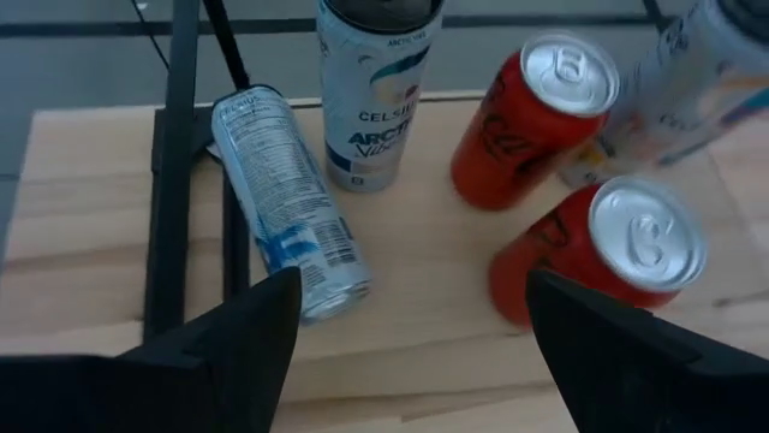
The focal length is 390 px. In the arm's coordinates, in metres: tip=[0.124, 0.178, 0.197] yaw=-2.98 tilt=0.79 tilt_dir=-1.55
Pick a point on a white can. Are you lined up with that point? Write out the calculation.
White can: pixel (365, 89)
Going straight down, the gripper lands at: (370, 351)
Offset right in the image ≈ -0.016 m
Offset up in the image ≈ 0.103 m
Image right, in the arm's axes = (cos(yaw), sin(yaw)) = (cos(-2.98), sin(-2.98)) = (-0.987, -0.161)
Image up, in the arm's axes = (-sin(yaw), cos(yaw)) = (0.161, -0.987)
Move = offset right * image right + offset up * image up = -0.016 * (-0.987, -0.161) + 0.103 * (0.161, -0.987) = (0.032, -0.099) m
Target = tip + move = (0.124, 0.178) + (0.032, -0.099) = (0.156, 0.079) m
Distance to move = sqrt(0.032^2 + (-0.099)^2) = 0.104 m
Lined up (within 0.02 m)? 0.104 >= 0.02, so no
